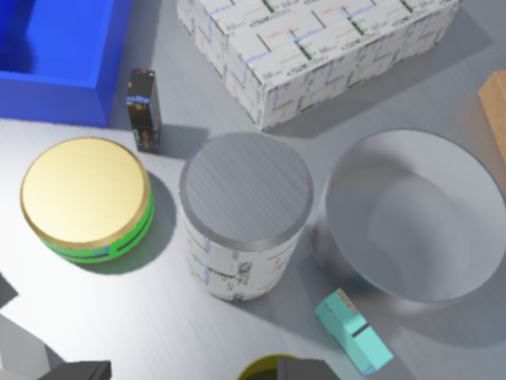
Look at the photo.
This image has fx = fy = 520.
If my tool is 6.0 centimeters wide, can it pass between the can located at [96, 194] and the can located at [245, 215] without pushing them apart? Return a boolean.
False
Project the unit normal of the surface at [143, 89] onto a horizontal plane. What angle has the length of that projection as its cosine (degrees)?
90
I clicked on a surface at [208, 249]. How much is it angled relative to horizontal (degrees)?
90
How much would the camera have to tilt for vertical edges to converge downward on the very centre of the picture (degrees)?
27
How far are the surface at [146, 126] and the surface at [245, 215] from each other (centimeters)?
13.8
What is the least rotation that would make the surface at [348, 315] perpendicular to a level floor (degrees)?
89
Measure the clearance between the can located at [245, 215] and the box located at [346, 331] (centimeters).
3.3
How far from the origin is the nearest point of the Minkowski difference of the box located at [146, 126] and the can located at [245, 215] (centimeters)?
6.4
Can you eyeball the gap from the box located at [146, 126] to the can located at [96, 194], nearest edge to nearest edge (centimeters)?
1.4
